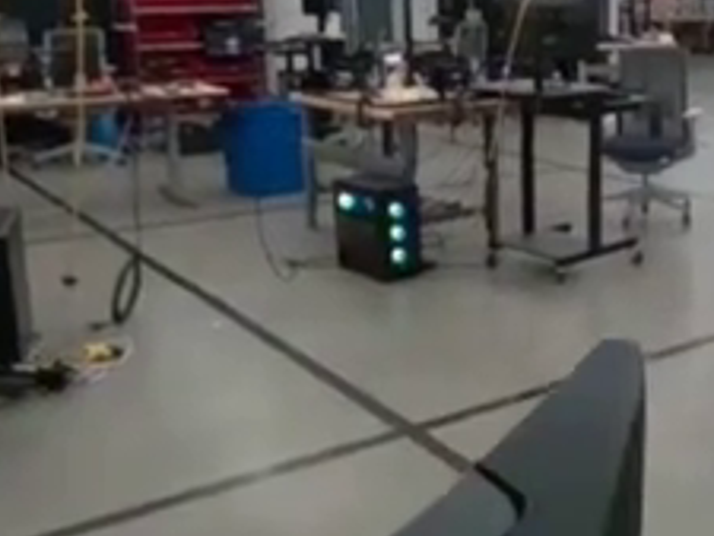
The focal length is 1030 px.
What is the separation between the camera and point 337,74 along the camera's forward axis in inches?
247.50

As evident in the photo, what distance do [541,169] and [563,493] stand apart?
6365mm

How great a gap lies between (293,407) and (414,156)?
2.42 m

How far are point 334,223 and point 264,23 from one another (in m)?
1.25

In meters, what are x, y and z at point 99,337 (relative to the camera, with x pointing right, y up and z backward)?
(-1.046, -0.287, -4.767)

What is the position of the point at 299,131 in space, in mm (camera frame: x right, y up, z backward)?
(-328, 864, -6716)

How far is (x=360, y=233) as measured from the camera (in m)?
5.66

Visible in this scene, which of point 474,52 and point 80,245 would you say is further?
point 80,245

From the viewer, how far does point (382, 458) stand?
3.56 metres

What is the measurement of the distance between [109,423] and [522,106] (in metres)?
2.61

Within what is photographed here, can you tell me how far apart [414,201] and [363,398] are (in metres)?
1.77

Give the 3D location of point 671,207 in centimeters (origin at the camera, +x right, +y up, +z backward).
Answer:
(202.5, 38.5, -645.1)

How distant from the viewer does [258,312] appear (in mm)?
5017

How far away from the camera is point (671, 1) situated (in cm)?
608.6

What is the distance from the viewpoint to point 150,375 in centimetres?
436.0

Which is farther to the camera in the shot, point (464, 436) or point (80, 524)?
point (464, 436)

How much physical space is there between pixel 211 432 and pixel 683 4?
4043 mm

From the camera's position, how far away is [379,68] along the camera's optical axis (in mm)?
6157

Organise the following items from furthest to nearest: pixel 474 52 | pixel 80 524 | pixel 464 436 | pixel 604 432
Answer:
pixel 474 52
pixel 464 436
pixel 80 524
pixel 604 432

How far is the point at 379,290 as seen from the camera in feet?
17.32

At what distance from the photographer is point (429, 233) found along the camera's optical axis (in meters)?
6.04

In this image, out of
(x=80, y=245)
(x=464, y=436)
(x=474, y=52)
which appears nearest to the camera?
(x=464, y=436)
